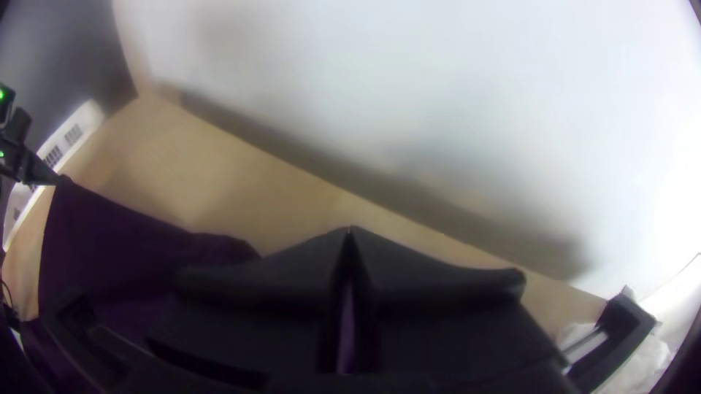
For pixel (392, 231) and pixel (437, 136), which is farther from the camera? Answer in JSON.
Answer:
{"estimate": "pixel (437, 136)"}
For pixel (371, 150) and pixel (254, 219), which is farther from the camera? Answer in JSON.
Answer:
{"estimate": "pixel (371, 150)"}
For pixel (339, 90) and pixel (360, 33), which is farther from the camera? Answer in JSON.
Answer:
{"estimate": "pixel (339, 90)"}
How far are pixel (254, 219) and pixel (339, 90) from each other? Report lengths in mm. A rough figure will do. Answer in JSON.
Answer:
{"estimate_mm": 225}
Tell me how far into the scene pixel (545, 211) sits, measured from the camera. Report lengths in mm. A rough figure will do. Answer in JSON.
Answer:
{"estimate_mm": 314}
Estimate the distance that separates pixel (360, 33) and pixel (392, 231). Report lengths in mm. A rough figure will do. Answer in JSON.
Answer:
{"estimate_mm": 251}
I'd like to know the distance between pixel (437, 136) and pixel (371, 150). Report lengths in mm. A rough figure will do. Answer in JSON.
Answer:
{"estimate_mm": 120}
